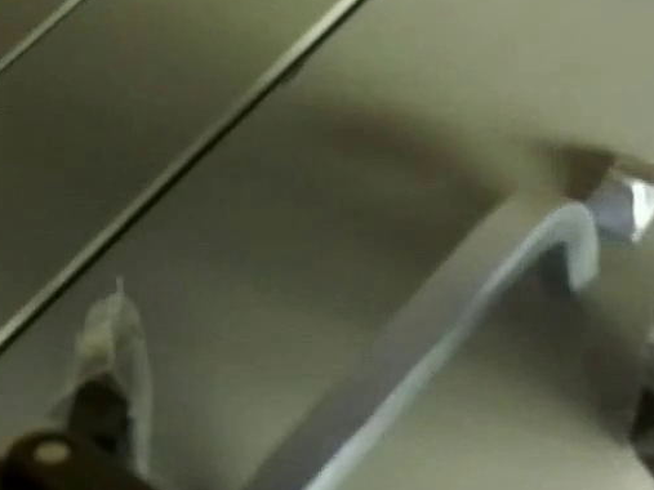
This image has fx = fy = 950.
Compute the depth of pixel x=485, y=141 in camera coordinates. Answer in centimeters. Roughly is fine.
22 cm

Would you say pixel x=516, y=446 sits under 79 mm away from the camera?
No

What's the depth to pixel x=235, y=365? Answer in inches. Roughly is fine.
8 in

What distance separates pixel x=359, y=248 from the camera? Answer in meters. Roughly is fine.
0.21 m

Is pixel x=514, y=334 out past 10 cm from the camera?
Yes

